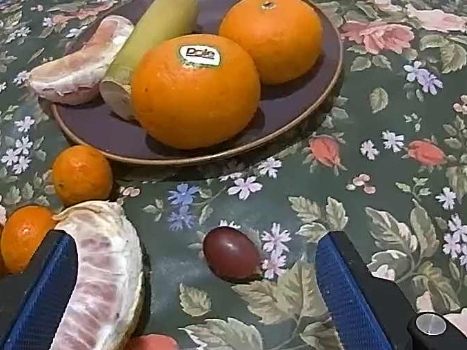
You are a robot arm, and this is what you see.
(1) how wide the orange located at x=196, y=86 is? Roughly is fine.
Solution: roughly 64 millimetres
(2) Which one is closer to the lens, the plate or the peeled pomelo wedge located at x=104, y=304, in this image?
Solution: the peeled pomelo wedge
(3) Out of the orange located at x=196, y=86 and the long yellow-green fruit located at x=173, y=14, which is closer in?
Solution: the orange
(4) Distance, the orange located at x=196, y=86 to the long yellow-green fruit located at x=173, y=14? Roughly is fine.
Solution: roughly 108 millimetres
